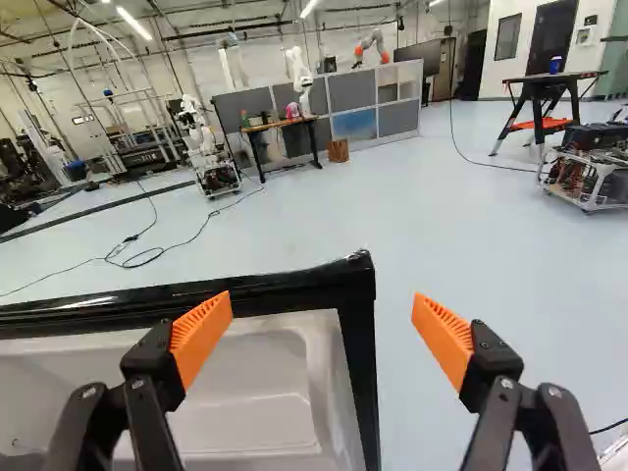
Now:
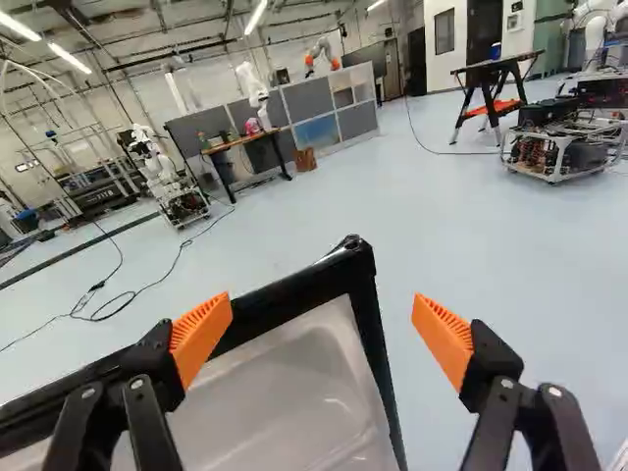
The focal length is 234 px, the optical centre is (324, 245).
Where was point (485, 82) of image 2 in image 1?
[537, 96]
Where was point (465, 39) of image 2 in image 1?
[528, 48]
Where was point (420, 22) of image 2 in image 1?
[483, 23]
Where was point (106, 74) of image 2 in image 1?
[165, 42]
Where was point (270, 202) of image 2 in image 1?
[297, 187]
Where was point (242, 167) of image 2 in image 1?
[277, 149]
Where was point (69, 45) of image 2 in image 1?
[134, 10]
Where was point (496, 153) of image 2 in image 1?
[534, 171]
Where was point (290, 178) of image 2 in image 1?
[321, 166]
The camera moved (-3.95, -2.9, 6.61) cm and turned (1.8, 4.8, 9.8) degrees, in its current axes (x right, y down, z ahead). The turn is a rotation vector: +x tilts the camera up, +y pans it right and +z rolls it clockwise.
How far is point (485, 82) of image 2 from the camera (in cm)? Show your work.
Same point in image 1: (537, 96)
Lens distortion: too large to triangulate
Depth by eye ≈ 245.2 cm
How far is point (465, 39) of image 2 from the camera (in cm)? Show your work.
Same point in image 1: (528, 48)
Lens distortion: too large to triangulate
Depth by eye ≈ 619.0 cm
